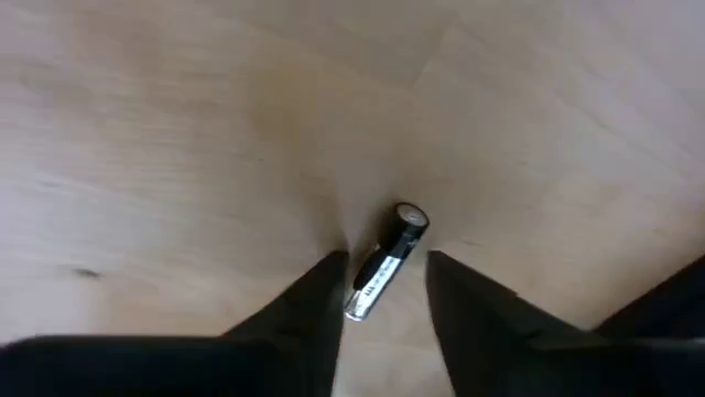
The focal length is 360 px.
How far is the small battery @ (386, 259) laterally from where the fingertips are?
2 mm left
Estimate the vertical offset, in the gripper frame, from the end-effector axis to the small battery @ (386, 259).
6 mm up
